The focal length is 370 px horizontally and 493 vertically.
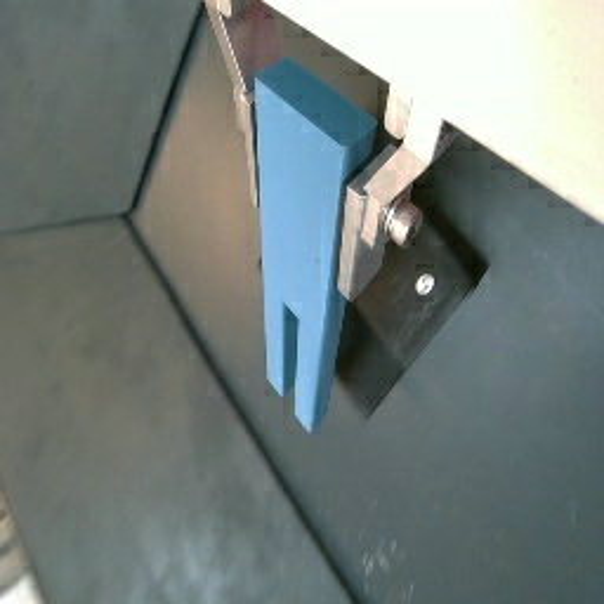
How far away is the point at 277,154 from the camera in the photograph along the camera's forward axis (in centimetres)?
12.7

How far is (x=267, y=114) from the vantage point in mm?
121

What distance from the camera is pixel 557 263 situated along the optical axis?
21.6 centimetres

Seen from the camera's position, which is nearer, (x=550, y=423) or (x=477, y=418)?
(x=550, y=423)

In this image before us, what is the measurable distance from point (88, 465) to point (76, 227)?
0.664 ft

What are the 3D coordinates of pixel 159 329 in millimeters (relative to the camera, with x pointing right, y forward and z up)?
(-142, 383, -21)

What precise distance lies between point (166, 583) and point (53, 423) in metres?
0.16

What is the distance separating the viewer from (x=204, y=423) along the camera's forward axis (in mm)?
356

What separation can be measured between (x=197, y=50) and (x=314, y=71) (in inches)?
5.02

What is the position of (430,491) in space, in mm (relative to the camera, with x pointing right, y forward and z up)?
(102, 275, -107)

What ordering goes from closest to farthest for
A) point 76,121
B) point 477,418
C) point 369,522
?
point 477,418
point 369,522
point 76,121

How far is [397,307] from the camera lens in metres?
0.26

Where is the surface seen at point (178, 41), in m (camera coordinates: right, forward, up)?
(-0.107, 0.334, 0.179)

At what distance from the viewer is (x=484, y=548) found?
259 millimetres

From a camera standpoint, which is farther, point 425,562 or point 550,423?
point 425,562

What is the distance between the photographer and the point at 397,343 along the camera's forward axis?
0.873 ft

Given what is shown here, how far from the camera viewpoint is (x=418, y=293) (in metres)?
0.25

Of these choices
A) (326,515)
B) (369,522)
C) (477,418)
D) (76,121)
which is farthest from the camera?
(76,121)

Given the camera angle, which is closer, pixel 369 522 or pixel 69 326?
pixel 369 522

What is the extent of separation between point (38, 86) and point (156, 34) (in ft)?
0.40

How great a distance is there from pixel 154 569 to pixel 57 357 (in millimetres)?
187

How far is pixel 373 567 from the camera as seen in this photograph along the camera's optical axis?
1.016ft

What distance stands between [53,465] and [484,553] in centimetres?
37.3
